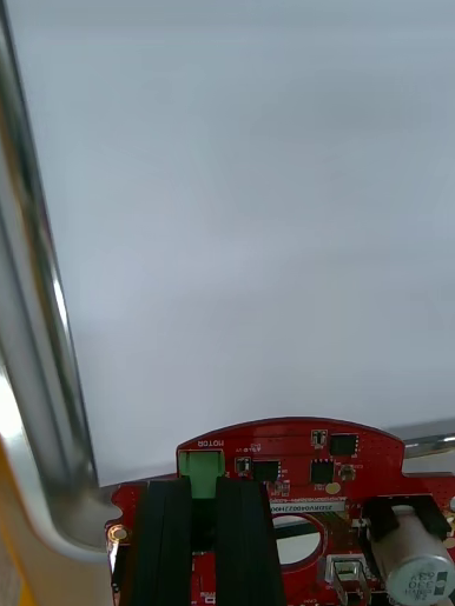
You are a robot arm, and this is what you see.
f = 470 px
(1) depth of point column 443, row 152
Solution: Around 6.5 inches
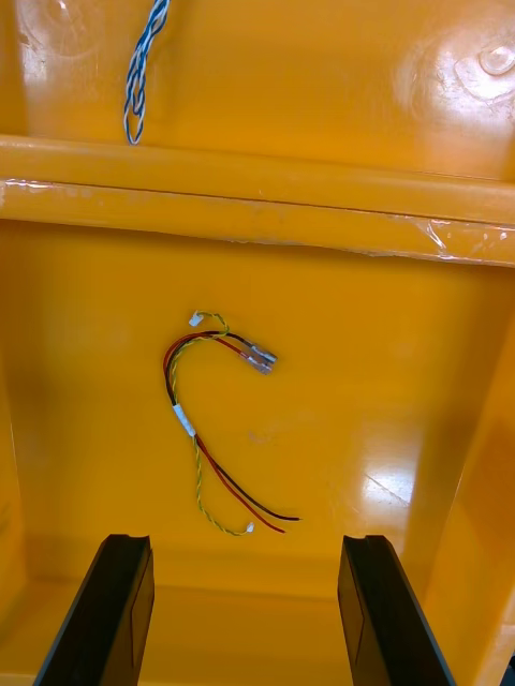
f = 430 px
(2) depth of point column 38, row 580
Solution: Around 12.4 inches
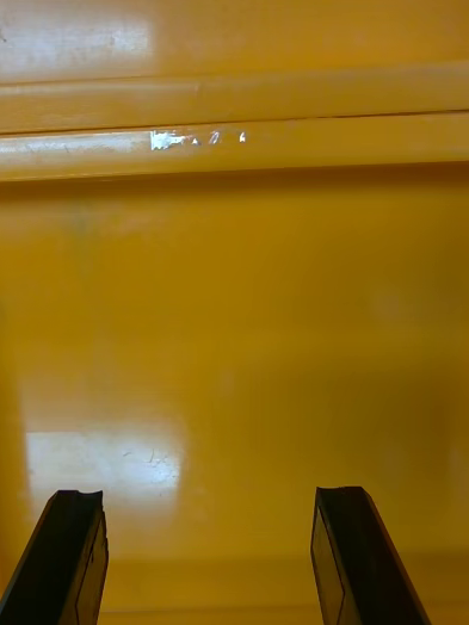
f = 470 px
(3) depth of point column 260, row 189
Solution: Around 8.5 inches
